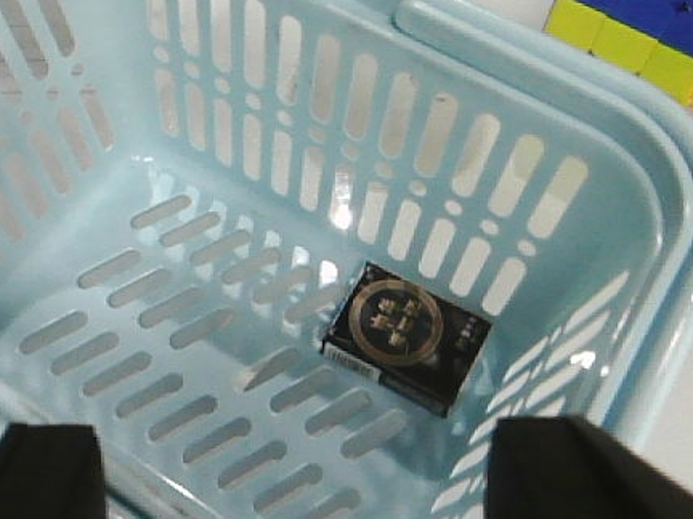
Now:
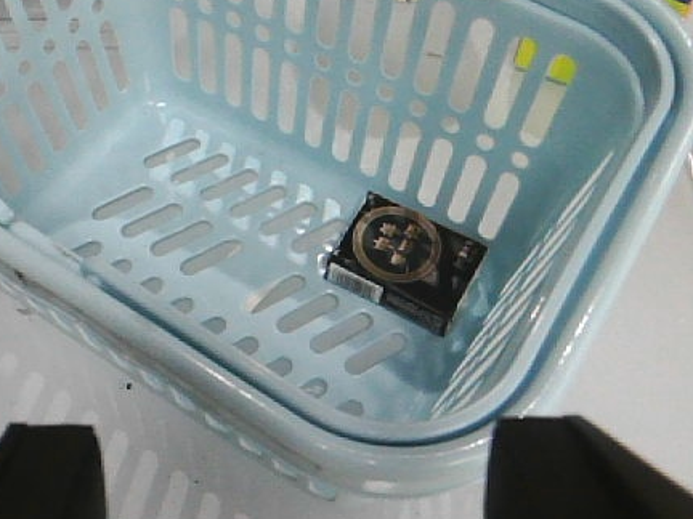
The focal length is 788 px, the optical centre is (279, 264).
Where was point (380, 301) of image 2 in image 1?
[379, 381]
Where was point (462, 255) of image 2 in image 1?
[465, 334]
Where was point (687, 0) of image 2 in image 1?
out of view
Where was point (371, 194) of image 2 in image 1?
[369, 265]
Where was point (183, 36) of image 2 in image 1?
[170, 94]
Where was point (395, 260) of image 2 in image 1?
[394, 340]
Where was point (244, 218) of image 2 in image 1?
[236, 285]
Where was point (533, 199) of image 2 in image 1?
[543, 288]
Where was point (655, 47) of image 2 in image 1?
[675, 166]
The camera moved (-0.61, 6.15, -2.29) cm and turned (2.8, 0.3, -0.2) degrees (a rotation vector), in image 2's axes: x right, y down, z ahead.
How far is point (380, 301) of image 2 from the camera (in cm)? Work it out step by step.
Match in image 1: (379, 381)
Lens distortion: small
Without the rotation = (379, 381) rotated by (-2.8, -0.3, 0.2) degrees = (375, 421)
Parallax in y = 421 − 301 = 120 px
Pixels from centre = 421 − 264 = 157 px
Depth = (focal length × move down − pixels from centre × move ahead) / parallax = (788 × 6.15 − 157 × (-2.29)) / 120 = (4846.2 − (-359.53)) / 120 = 5205.73 / 120 = 43.4 cm
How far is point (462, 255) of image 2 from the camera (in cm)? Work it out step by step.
Match in image 1: (465, 334)
Lens distortion: small
Without the rotation = (465, 334) rotated by (-2.8, -0.3, 0.2) degrees = (461, 374)
Parallax in y = 374 − 255 = 119 px
Pixels from centre = 374 − 264 = 110 px
Depth = (focal length × move down − pixels from centre × move ahead) / parallax = (788 × 6.15 − 110 × (-2.29)) / 119 = (4846.2 − (-251.9)) / 119 = 5098.1 / 119 = 42.8 cm
